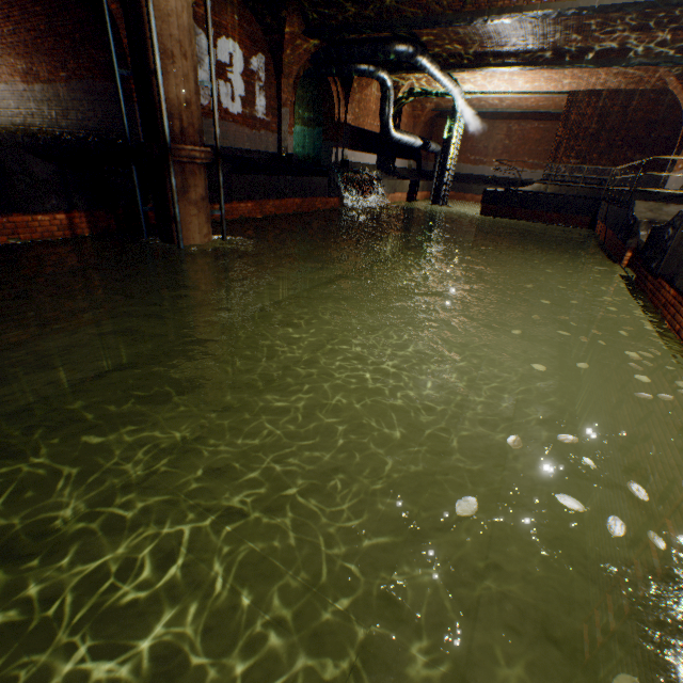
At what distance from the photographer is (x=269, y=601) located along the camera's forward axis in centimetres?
493

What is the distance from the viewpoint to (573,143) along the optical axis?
54.3 feet

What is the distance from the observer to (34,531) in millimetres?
5406

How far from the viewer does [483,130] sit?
2636 cm

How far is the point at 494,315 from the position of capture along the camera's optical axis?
16047 mm

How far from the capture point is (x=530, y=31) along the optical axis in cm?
1095

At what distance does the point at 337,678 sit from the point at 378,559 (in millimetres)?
1602

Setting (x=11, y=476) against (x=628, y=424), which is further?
(x=11, y=476)

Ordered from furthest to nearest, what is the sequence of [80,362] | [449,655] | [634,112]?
[634,112]
[80,362]
[449,655]

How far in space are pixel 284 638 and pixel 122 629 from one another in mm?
2212

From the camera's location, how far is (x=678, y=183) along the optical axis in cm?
1380

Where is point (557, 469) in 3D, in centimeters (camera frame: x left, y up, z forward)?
(-425, -251, 672)

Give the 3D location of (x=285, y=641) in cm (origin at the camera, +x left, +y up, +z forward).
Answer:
(75, -403, 459)

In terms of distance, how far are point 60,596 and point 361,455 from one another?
5445mm

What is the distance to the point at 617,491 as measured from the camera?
4691mm

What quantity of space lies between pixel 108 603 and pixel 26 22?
15910mm

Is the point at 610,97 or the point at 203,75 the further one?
the point at 610,97

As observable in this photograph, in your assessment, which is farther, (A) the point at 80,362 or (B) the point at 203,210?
(A) the point at 80,362

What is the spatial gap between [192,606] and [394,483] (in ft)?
13.0

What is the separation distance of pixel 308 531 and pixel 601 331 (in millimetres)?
8821

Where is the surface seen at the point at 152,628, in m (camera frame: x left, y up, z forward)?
(2.59, -3.92, 4.68)

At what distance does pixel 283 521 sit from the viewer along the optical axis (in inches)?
240

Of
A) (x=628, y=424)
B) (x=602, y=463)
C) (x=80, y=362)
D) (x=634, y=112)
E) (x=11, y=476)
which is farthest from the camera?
(x=634, y=112)
